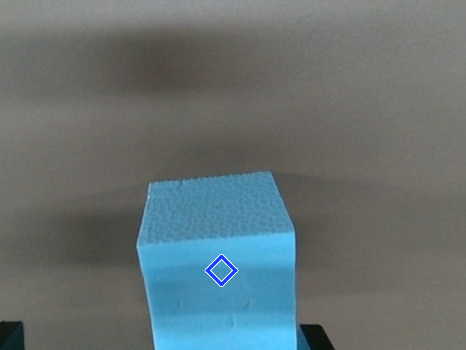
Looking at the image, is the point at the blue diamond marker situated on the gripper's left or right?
Right
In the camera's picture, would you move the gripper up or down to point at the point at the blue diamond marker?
Up
